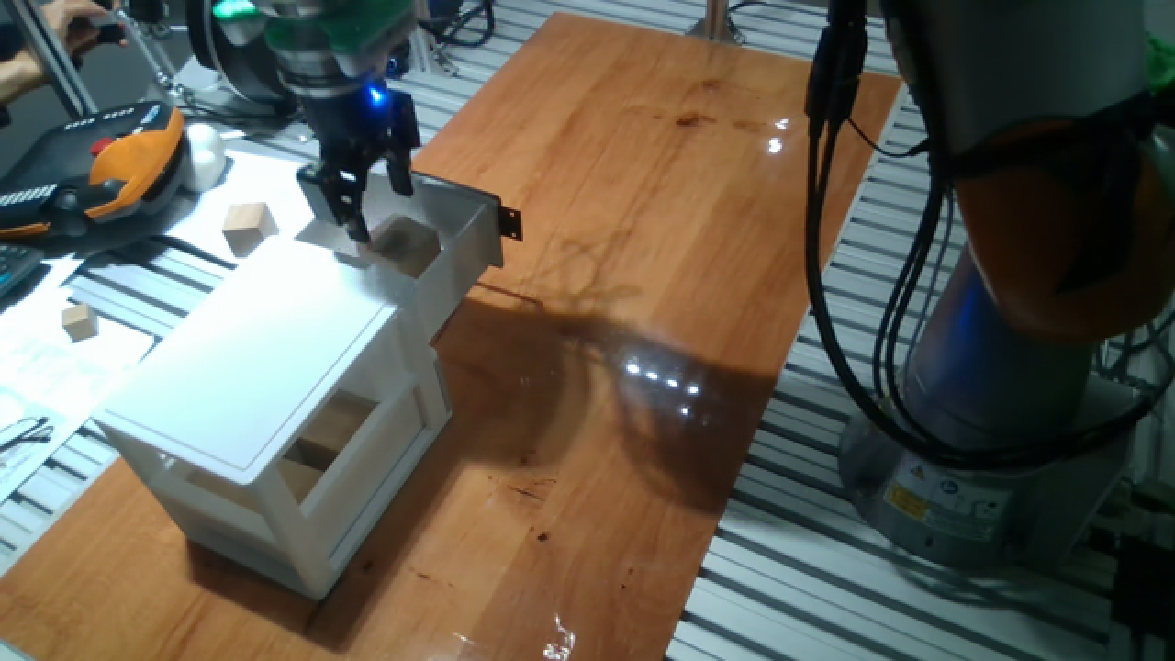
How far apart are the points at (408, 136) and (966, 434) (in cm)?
56.7
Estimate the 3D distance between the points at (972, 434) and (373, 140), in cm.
57.1
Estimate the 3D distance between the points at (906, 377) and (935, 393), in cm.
3.4
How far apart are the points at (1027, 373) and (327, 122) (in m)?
0.598
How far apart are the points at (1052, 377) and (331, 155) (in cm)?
61.6
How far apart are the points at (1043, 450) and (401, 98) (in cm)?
63.0
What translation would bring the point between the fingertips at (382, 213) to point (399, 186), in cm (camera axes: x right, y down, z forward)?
1.3, -3.0, 1.3
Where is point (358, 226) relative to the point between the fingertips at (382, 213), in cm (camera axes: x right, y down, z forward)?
-1.3, 1.8, -4.1
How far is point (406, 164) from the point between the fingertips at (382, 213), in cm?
5.4
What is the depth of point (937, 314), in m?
0.693
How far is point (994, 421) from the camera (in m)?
0.657
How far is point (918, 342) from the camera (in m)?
0.703
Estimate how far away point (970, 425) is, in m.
0.667
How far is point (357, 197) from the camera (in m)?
0.776
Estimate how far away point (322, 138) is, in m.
0.727
